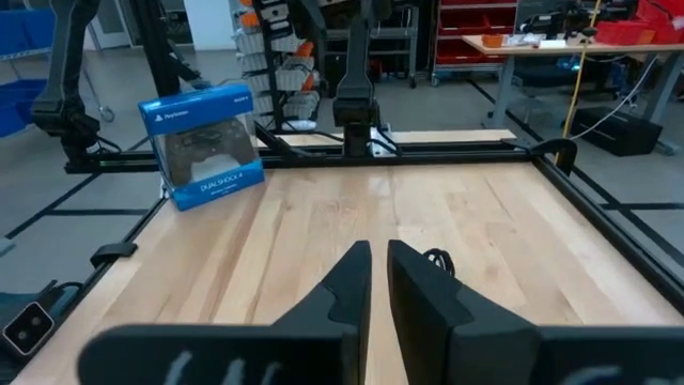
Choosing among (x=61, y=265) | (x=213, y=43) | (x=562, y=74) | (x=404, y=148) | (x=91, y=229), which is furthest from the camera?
(x=213, y=43)

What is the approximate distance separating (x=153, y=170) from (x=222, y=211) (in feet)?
0.84

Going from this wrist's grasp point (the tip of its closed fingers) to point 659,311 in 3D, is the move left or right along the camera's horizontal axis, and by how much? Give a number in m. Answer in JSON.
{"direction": "right", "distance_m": 0.346}

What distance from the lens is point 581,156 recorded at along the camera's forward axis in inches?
96.85

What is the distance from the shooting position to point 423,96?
3.75 m

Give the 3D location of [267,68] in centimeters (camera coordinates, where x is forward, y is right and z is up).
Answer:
(256.9, -55.9, 93.4)

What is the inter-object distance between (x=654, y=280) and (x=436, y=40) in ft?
12.53

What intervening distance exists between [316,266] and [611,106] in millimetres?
3777

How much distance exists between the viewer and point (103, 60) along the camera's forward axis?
5344mm

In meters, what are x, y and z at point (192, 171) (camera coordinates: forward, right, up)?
(0.595, -0.259, 0.039)

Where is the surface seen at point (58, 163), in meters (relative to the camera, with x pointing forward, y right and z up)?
(2.814, -2.348, 0.255)

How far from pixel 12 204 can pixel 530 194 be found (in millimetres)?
3031

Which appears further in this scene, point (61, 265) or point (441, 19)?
point (441, 19)

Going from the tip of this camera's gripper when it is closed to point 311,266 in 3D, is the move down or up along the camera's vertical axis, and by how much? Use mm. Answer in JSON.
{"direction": "down", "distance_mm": 81}

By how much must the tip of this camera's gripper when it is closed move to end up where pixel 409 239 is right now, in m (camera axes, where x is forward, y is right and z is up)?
(0.404, 0.089, -0.048)

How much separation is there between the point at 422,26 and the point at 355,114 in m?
3.72

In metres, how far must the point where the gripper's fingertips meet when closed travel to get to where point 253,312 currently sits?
0.34

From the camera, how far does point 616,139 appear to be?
2469mm

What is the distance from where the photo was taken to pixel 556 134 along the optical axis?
2803 mm

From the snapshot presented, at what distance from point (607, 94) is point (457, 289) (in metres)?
4.39

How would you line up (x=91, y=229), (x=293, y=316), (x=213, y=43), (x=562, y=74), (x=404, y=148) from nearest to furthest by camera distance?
(x=293, y=316)
(x=404, y=148)
(x=91, y=229)
(x=562, y=74)
(x=213, y=43)

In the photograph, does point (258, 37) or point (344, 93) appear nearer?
point (344, 93)

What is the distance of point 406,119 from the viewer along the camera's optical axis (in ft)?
10.36

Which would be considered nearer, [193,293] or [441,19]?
[193,293]

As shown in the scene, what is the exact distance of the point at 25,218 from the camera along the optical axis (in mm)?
2111

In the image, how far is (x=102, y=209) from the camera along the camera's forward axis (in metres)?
2.17

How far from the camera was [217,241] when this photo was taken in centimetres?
52.8
